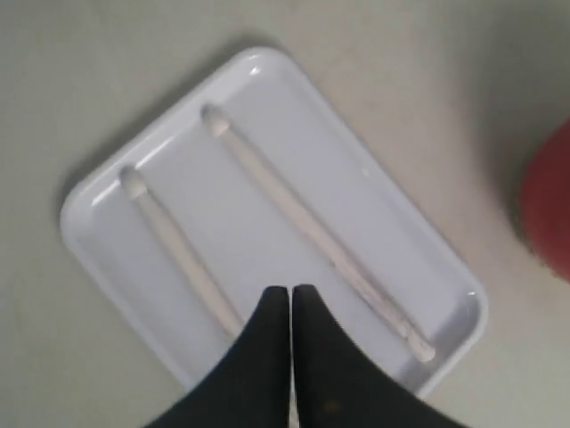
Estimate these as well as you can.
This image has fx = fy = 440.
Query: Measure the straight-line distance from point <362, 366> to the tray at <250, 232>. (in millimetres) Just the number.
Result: 238
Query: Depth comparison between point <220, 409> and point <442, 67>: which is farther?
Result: point <442, 67>
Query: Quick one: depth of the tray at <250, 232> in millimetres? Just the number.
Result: 312
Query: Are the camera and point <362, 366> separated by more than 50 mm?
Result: yes
